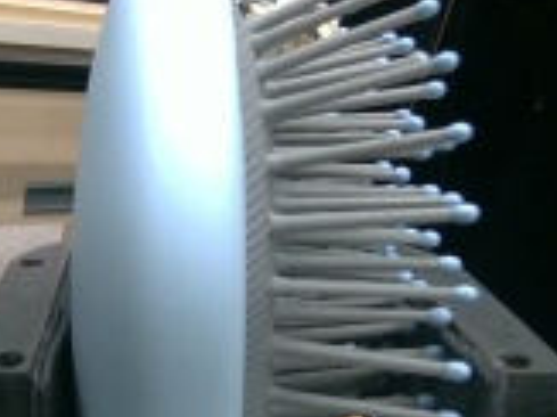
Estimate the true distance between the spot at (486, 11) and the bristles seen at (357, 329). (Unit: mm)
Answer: Just about 1346 millimetres.
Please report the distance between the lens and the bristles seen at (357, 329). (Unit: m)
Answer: I'd say 0.088 metres.
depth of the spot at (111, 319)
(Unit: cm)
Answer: The depth is 7.1 centimetres.
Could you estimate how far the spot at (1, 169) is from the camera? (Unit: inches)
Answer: 52.0 inches or so.
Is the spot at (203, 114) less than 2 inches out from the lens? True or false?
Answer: false
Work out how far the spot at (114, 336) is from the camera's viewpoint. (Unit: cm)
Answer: It's 7.1 centimetres away.
